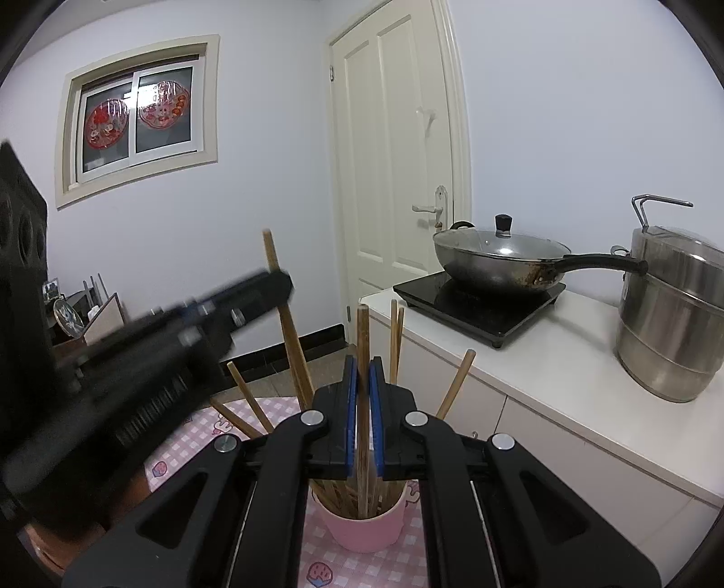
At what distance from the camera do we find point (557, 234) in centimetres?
62.4

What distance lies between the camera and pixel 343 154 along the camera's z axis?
55.87 inches

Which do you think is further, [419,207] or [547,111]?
[419,207]

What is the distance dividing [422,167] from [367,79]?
0.60 metres

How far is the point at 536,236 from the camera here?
0.68 metres

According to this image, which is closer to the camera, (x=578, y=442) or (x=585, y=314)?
(x=578, y=442)

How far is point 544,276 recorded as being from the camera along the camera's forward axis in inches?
16.48

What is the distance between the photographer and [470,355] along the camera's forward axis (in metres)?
0.16

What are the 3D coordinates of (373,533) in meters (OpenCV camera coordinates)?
(0.010, 0.197, 0.170)

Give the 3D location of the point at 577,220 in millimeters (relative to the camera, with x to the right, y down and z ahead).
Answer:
(577, -197, 559)

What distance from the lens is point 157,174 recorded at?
3.527 ft

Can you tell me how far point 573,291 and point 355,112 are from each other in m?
1.27

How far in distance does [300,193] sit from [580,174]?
1.39 m

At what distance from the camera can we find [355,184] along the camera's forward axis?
1.40m

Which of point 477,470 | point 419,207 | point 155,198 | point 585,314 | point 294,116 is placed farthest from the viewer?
point 294,116

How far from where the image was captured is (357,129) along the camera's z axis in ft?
4.13

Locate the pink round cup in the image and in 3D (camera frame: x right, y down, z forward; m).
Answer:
[362, 527], at (0.002, 0.180, 0.161)

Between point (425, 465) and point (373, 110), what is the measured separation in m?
1.39
